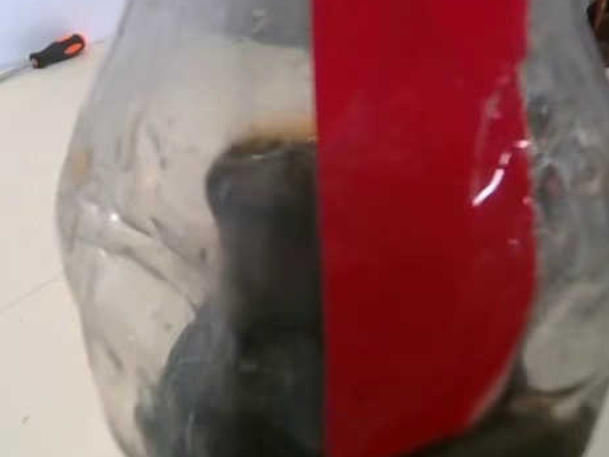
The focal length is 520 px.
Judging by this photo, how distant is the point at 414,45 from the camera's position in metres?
0.104

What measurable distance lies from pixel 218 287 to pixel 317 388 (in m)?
0.043

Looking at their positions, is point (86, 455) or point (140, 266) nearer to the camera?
point (140, 266)

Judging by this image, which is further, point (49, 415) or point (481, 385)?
point (49, 415)

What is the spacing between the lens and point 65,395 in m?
0.240

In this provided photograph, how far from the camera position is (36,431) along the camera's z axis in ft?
0.734

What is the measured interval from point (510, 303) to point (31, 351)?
242 mm

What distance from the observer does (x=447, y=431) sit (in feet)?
0.270

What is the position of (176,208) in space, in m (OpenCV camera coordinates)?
(-0.040, -0.006, 0.161)

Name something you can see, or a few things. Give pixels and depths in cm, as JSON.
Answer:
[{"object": "bottle", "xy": [381, 229], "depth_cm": 10.5}]

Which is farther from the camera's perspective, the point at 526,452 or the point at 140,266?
the point at 140,266

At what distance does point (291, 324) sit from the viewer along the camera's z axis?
0.308ft

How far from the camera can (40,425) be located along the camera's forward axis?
22.6 cm

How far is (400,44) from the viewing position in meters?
0.104

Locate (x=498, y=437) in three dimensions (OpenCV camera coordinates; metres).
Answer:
(0.031, 0.034, 0.085)

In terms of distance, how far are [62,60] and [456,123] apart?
2.120 feet

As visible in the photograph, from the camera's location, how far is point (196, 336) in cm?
10.0

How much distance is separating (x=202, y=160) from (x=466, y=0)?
103 millimetres
